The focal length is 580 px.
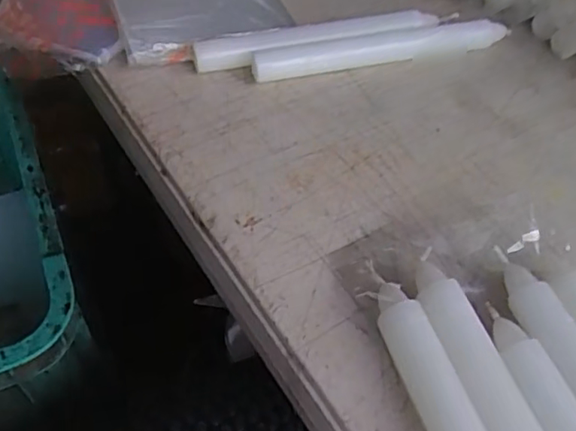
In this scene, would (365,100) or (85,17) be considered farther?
(85,17)

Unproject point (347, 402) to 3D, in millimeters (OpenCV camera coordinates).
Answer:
(27, 86, 265)

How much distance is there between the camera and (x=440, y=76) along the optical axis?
0.428 meters

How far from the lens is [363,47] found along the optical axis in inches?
16.86

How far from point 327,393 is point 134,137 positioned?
0.729 feet

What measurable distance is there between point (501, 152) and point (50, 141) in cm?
103.1

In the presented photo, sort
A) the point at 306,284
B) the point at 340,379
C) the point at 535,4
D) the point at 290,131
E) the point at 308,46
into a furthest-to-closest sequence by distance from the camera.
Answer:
the point at 535,4 > the point at 308,46 > the point at 290,131 > the point at 306,284 > the point at 340,379

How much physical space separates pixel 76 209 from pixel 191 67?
80.7cm

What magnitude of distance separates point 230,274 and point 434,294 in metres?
0.109

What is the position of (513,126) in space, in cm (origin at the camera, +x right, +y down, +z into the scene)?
(15.6, -6.2, 39.8)

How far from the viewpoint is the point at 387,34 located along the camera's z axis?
43.4 cm

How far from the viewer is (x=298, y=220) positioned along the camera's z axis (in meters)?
0.330

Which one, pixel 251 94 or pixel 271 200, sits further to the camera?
pixel 251 94

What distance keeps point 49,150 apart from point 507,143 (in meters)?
1.025

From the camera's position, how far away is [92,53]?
41.5cm

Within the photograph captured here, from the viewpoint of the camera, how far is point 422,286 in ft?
0.930

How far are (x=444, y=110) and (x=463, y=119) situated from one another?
0.049 ft

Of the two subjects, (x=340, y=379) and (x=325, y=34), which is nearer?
(x=340, y=379)

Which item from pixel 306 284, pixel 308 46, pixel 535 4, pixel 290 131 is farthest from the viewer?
pixel 535 4

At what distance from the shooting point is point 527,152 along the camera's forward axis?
0.378 m

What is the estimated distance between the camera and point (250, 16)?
443mm

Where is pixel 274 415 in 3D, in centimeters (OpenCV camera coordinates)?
(-1.1, 15.2, 43.7)

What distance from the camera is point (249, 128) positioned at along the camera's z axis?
0.380 m
